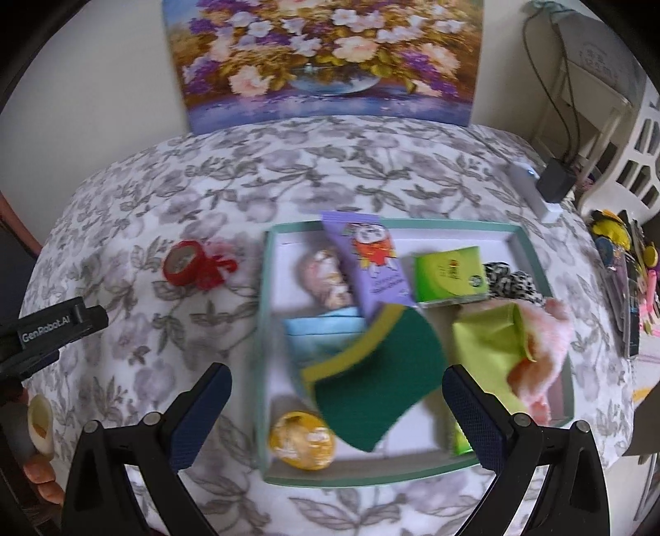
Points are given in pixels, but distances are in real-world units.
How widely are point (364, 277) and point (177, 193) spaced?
34.2 cm

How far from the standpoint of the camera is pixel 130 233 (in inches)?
11.32

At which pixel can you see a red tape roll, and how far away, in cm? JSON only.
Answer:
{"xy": [181, 264], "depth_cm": 26.8}

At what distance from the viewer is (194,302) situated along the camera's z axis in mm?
245

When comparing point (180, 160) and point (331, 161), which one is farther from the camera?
point (180, 160)

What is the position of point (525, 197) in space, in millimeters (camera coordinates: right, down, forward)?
(312, -151, 306)

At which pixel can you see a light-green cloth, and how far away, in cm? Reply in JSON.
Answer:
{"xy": [489, 346], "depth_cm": 18.1}

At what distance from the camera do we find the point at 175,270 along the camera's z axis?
0.865 ft

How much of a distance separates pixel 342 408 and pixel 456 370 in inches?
3.23

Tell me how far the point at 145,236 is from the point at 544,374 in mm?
498

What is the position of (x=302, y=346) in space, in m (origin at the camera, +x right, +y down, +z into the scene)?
(-0.024, 0.041, 0.183)

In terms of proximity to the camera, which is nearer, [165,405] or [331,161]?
[165,405]

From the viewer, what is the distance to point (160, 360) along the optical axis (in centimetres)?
21.5

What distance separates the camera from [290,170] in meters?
0.33

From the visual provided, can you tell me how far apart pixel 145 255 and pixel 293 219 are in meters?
0.22

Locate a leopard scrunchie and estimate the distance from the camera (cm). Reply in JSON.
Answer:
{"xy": [511, 284], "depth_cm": 20.2}

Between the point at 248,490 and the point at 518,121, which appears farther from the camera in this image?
the point at 518,121

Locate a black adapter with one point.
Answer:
(544,189)

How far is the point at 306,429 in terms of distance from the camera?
0.17 meters

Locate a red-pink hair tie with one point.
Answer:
(219, 264)

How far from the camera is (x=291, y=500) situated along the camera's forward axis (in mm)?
158

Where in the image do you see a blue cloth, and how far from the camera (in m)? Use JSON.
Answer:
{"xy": [322, 334], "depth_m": 0.182}

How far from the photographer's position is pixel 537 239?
27.2 cm
